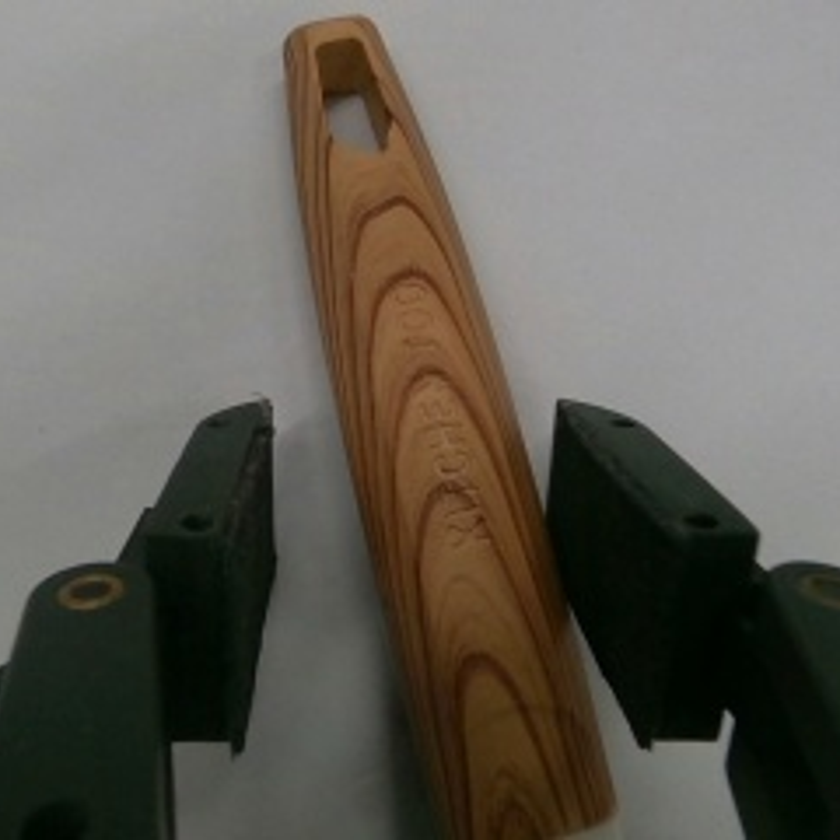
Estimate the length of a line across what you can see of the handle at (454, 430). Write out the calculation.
Real span ~ 2.3 cm
Opposite edges: (347, 459), (516, 414)
Span in the image = sqrt((516 - 347)**2 + (459 - 414)**2) = 175 px
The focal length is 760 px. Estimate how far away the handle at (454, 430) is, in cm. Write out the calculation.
Depth = focal length * real span / span in the image = 760 * 2.3 / 175 = 10.0 cm
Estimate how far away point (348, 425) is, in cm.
10.2
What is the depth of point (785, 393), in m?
0.113
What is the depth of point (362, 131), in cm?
12.1
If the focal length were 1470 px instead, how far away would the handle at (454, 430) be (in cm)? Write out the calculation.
Depth = focal length * real span / span in the image = 1470 * 2.3 / 175 = 19.3 cm
